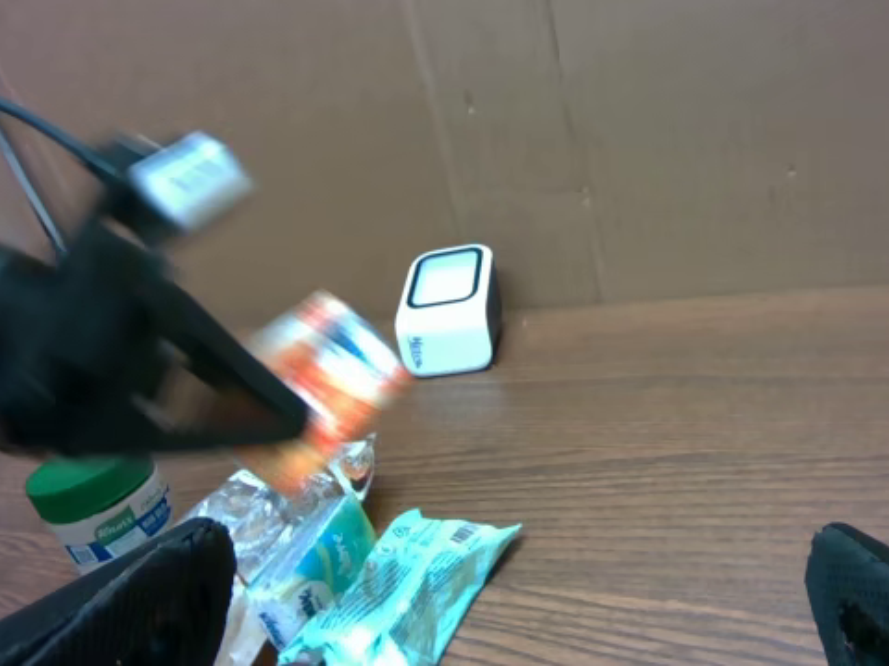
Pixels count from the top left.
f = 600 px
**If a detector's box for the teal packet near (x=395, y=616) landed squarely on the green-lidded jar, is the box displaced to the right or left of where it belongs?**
left

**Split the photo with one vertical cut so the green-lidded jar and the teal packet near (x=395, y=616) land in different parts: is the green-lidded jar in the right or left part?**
left

